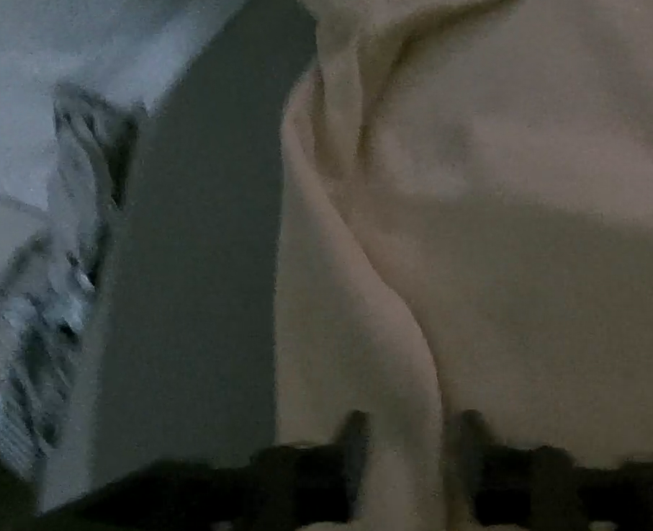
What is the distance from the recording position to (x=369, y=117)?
10.52 inches

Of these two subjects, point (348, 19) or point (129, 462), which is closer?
point (348, 19)

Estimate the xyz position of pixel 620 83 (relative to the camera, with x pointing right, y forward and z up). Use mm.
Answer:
(103, 164, 68)

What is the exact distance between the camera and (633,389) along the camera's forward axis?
0.417 ft

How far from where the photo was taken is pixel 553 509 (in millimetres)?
67

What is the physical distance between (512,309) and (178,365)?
10.53 inches

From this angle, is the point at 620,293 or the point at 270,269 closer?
the point at 620,293

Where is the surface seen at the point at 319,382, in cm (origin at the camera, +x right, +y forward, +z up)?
(-0.3, 19.8, -4.4)

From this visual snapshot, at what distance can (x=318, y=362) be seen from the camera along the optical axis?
20.1 cm

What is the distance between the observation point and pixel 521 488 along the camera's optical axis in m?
0.082

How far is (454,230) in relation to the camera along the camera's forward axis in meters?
0.198

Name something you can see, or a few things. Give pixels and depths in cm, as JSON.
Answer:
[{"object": "cream garment", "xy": [620, 165], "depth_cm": 15.2}, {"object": "patterned grey-white cloth", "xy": [44, 295], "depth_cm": 62.5}]

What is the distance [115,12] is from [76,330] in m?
0.393

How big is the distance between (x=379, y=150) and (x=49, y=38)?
0.595 meters

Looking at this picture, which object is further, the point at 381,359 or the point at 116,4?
the point at 116,4

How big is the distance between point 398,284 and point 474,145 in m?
0.065

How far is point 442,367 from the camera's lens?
16.7cm

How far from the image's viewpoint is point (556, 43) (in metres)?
0.192
